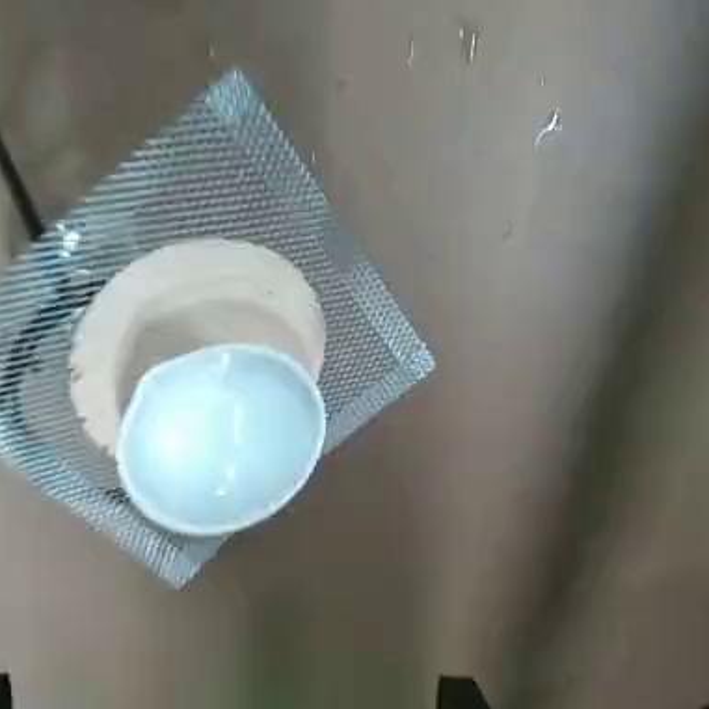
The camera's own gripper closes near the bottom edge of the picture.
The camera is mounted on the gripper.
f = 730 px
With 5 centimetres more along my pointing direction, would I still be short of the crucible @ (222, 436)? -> Yep
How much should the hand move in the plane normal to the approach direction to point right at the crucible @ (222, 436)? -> Left: 0.6 centimetres, then up: 4.8 centimetres
